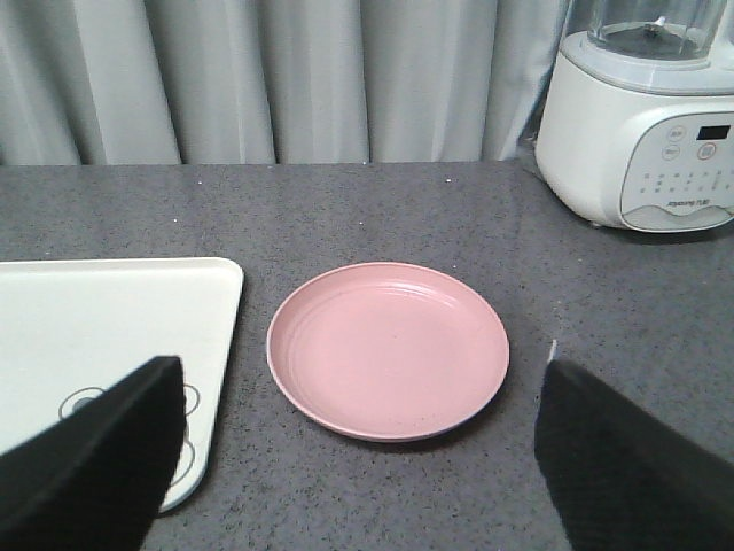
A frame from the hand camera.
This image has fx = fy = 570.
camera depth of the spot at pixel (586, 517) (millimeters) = 101
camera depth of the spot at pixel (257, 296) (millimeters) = 556
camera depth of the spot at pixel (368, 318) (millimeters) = 521
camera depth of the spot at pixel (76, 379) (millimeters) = 466
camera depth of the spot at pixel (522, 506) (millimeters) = 384
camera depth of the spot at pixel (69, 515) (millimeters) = 75
